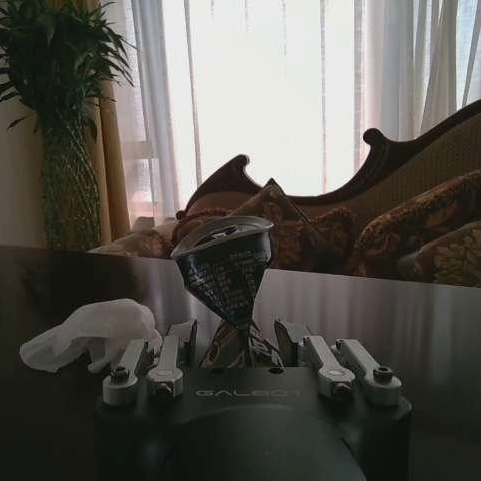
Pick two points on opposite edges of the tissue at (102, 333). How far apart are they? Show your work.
Physical span ≈ 9.1 cm
Edges: (27, 364), (152, 314)
Span in pixels = √((152 − 27)² + (364 − 314)²) = 135 px
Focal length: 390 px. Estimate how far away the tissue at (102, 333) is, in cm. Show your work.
Distance = focal length × physical span / span in pixels = 390 × 9.1 / 135 = 26.3 cm
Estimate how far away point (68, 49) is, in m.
1.785
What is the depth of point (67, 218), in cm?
205.6
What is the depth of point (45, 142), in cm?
197.6
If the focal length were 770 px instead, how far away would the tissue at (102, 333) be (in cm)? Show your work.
Distance = focal length × physical span / span in pixels = 770 × 9.1 / 135 = 51.9 cm
